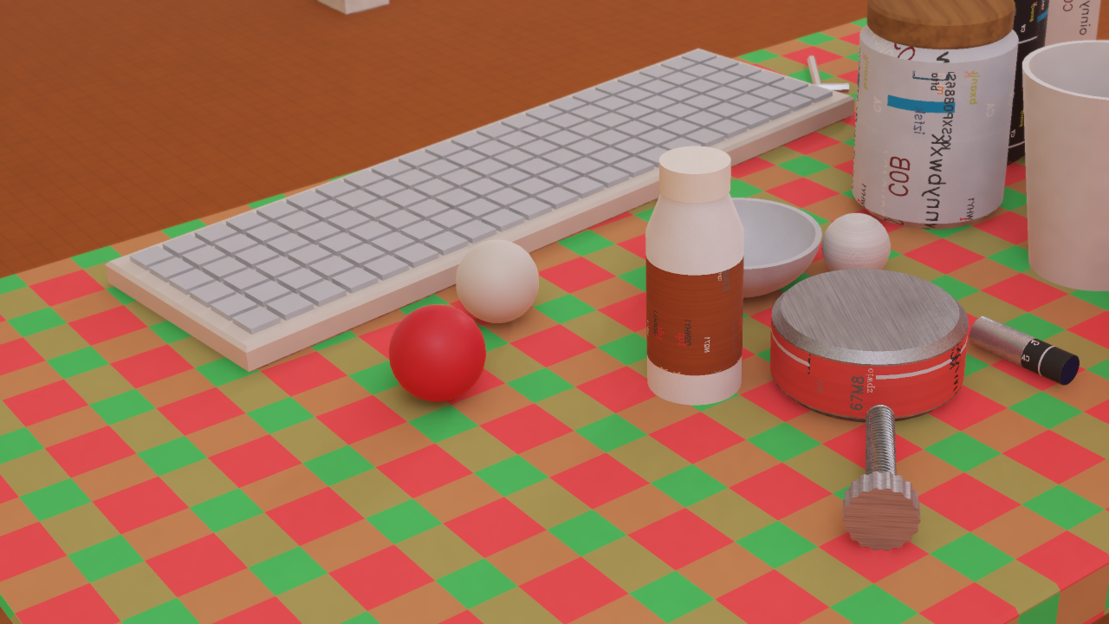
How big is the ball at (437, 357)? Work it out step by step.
True size ≈ 4.2 cm
Edges: (437, 304), (437, 401)
Apparent size = 401 - 304 = 97 px
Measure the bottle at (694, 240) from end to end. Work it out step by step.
True size ≈ 11.3 cm
Edges: (694, 146), (694, 404)
Apparent size = 404 - 146 = 258 px
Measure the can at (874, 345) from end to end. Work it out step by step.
True size ≈ 8.3 cm
Edges: (770, 345), (966, 345)
Apparent size = 966 - 770 = 196 px
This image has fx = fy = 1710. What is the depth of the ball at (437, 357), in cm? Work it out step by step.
Depth = focal length · true size / apparent size = 1710 · 4.2 / 97 = 74.0 cm
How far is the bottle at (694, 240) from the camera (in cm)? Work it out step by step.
Depth = focal length · true size / apparent size = 1710 · 11.3 / 258 = 74.9 cm
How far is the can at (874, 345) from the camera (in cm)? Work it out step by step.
Depth = focal length · true size / apparent size = 1710 · 8.3 / 196 = 72.4 cm
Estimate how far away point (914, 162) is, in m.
0.88
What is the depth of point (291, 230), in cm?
88.8
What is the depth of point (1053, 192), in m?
0.81
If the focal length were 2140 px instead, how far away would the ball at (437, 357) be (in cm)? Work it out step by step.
Depth = focal length · true size / apparent size = 2140 · 4.2 / 97 = 92.7 cm
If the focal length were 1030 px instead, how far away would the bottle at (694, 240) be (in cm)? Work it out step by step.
Depth = focal length · true size / apparent size = 1030 · 11.3 / 258 = 45.1 cm
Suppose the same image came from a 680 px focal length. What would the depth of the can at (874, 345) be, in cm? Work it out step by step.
Depth = focal length · true size / apparent size = 680 · 8.3 / 196 = 28.8 cm
